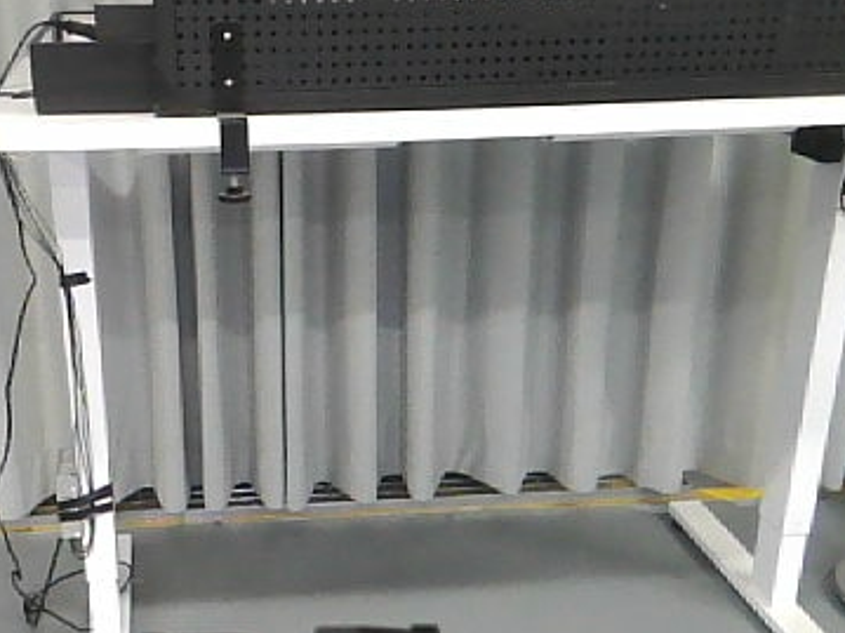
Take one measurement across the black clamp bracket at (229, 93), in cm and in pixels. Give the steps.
Physical span ≈ 17.6 cm
Opposite edges: (225, 22), (236, 200)
Apparent span = √((236 - 225)² + (200 - 22)²) = 178 px
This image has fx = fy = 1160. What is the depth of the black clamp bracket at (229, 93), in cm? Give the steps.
Depth = focal length · physical span / apparent span = 1160 · 17.6 / 178 = 114.7 cm
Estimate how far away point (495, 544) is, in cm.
207.3
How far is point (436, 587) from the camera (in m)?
1.935
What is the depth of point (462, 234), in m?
2.019
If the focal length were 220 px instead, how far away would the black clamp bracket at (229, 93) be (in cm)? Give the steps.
Depth = focal length · physical span / apparent span = 220 · 17.6 / 178 = 21.8 cm
